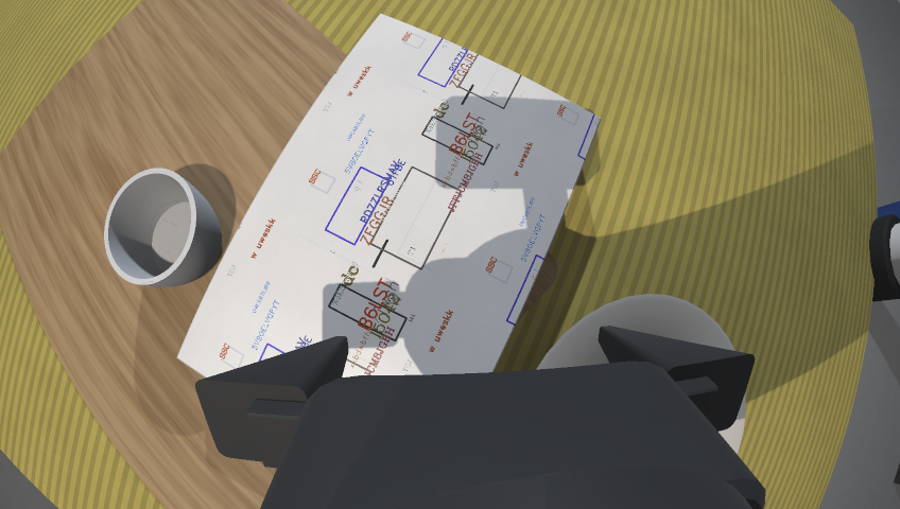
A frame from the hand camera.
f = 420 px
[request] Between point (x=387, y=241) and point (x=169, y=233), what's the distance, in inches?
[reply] 5.2
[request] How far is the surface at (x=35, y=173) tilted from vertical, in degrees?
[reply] 90
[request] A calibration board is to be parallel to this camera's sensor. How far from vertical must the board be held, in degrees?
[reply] 79
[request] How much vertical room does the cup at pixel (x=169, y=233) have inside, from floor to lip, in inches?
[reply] 1.5
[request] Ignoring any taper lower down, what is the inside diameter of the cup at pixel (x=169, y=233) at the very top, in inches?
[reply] 2.0
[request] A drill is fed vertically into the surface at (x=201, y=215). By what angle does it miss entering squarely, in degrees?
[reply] 90
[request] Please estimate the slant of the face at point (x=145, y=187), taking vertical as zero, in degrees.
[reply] 2
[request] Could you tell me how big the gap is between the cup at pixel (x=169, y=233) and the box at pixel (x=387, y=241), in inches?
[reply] 0.5
